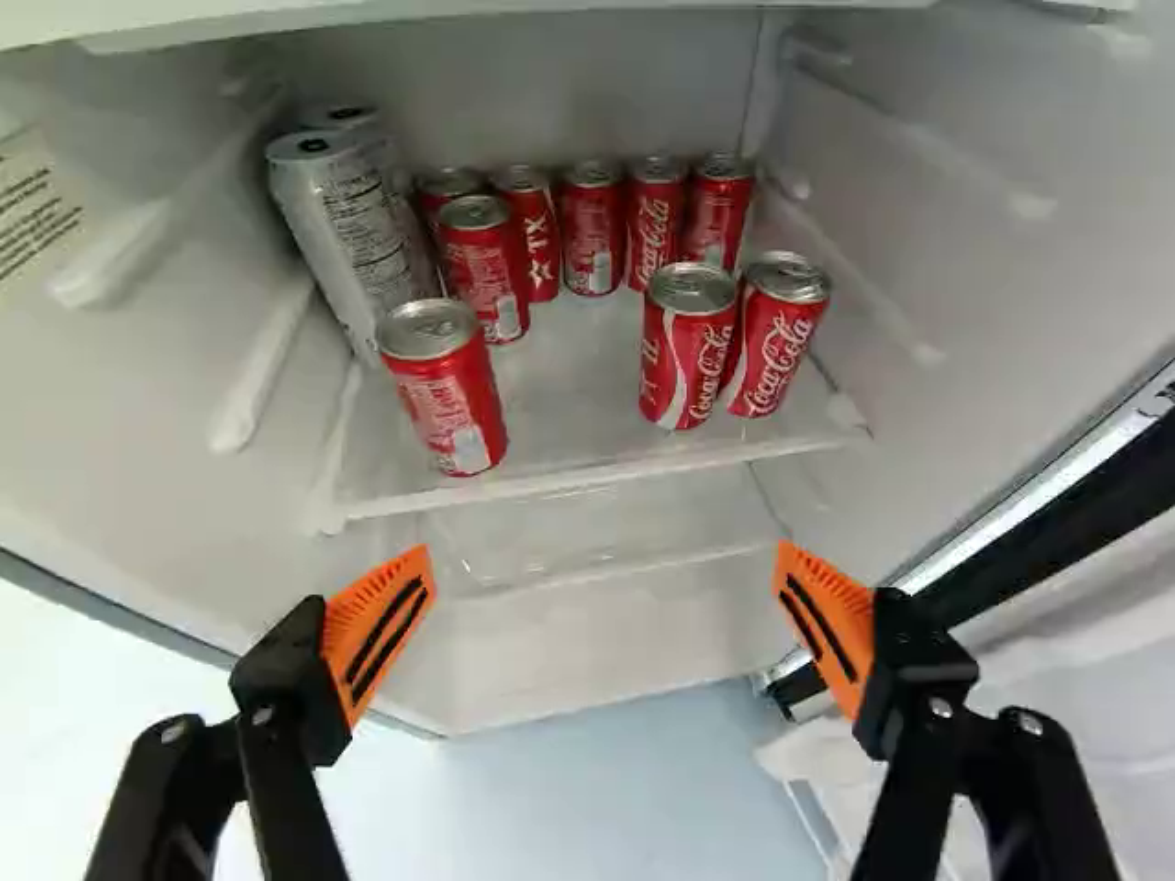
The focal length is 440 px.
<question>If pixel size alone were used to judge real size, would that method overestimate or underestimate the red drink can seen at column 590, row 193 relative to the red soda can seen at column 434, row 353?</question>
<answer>underestimate</answer>
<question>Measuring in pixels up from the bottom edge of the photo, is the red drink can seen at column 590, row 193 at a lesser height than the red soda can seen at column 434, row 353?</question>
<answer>no</answer>
